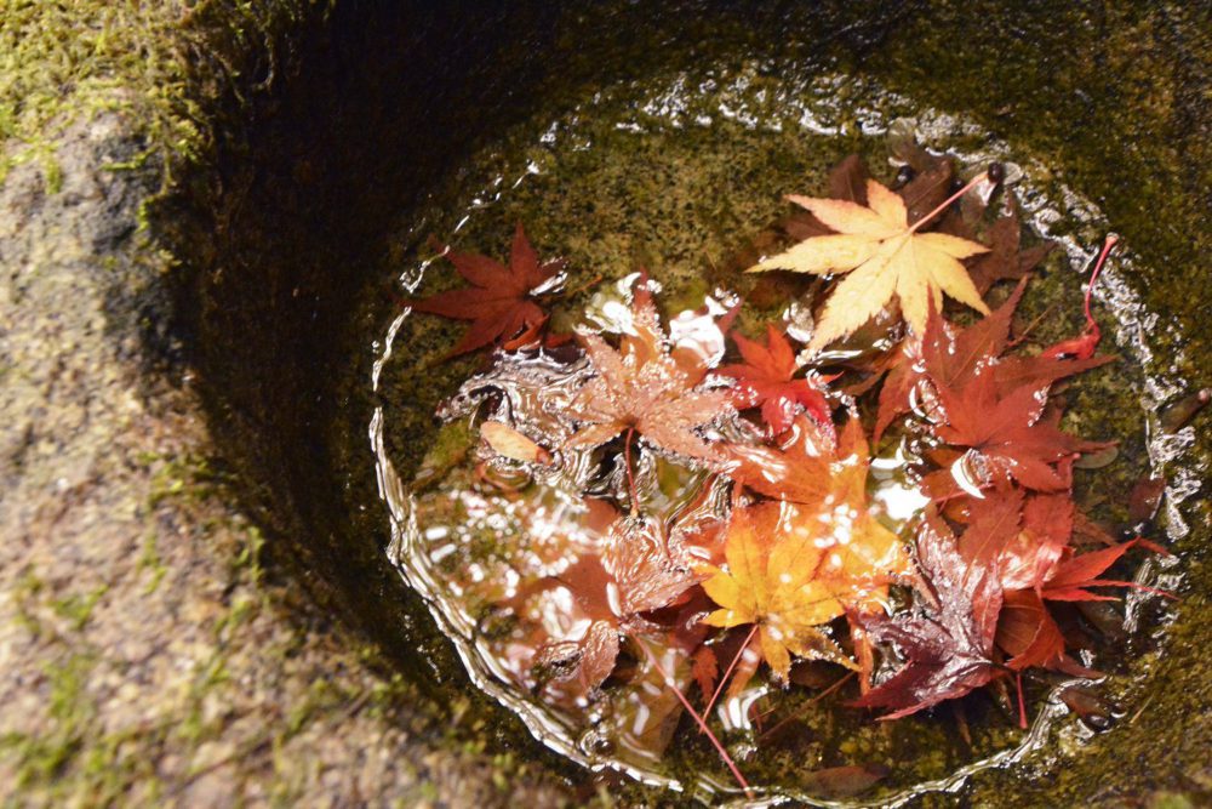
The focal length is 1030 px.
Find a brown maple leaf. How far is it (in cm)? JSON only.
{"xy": [939, 631], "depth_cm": 29.0}
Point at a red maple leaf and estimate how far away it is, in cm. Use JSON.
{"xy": [970, 363], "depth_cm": 32.2}
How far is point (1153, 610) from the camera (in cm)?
31.2
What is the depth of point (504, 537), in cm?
32.1
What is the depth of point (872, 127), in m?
0.365
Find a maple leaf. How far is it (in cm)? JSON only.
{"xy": [878, 262], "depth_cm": 32.8}
